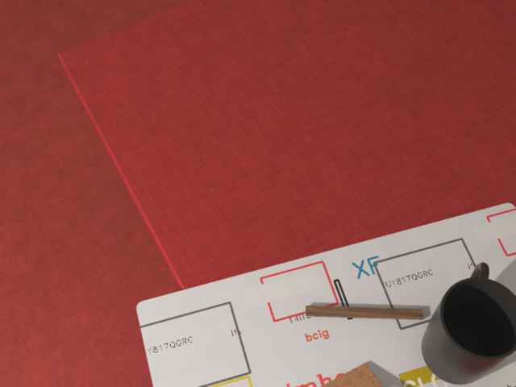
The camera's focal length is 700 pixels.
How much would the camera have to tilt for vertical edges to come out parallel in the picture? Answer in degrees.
60
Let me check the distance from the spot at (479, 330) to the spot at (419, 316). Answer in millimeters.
75
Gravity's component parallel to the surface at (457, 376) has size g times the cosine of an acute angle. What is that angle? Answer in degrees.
3
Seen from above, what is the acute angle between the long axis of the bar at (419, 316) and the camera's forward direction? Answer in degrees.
89
